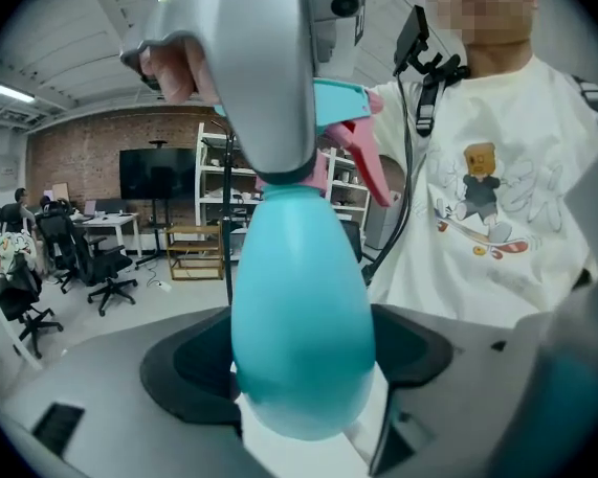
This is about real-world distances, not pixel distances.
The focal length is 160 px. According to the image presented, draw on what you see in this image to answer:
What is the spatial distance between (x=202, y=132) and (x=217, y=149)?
1.776ft

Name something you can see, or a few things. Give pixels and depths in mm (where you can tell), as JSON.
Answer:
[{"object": "pink trigger", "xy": [371, 166]}, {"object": "spray bottle", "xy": [303, 319], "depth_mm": 52}]

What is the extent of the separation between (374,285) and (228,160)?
110.3 cm

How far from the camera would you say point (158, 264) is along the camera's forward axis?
1.963 metres

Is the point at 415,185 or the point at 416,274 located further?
the point at 415,185

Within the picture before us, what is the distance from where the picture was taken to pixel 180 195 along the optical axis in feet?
6.066

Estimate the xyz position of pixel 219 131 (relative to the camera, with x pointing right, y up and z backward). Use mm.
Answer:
(-1306, 1742, -2092)

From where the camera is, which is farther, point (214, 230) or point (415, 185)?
point (214, 230)

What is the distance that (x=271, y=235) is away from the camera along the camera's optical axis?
60mm

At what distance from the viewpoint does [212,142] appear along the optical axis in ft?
6.034

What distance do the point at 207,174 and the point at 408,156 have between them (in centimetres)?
267.5

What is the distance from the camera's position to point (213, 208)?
2.198m

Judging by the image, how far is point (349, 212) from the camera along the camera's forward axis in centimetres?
319.1

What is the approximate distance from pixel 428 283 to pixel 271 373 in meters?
0.195

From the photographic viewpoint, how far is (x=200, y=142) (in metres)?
1.607

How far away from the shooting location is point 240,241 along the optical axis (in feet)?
8.462

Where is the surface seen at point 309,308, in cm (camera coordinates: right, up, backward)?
(0.4, -2.4, -5.3)

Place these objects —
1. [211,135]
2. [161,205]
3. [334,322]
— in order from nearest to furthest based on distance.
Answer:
[334,322] → [211,135] → [161,205]
